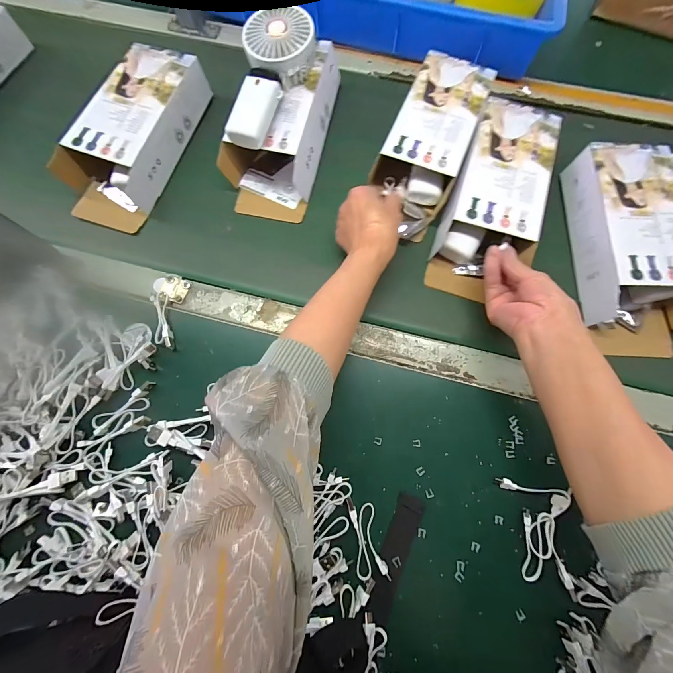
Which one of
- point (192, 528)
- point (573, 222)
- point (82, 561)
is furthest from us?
point (573, 222)

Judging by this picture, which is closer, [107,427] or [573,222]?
[107,427]

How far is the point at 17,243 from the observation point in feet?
1.066

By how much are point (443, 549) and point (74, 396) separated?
41.0 centimetres

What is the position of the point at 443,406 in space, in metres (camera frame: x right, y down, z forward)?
(0.119, 0.077, 0.338)

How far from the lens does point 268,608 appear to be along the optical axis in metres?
0.146

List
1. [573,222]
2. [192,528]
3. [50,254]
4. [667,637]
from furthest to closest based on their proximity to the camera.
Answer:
[573,222]
[50,254]
[667,637]
[192,528]

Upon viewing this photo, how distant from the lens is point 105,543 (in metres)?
0.290

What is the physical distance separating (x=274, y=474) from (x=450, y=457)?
219 millimetres

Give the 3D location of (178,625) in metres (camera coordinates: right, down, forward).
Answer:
(-0.067, 0.122, 0.129)

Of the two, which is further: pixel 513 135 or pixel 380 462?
pixel 513 135

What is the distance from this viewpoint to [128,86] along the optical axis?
0.402 meters

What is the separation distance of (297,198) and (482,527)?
1.466 ft

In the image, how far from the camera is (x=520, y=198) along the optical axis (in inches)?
14.11

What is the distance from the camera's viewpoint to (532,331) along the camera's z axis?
0.918 feet

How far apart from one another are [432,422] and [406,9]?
558mm

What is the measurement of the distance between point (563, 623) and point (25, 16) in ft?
3.406

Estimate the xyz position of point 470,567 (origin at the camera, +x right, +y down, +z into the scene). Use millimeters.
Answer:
(131, 226, 299)

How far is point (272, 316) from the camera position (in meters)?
0.373

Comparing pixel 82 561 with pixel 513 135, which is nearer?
pixel 82 561

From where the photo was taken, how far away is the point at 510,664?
28.0 centimetres

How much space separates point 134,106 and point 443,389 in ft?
1.707

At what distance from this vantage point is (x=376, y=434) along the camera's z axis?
1.087ft
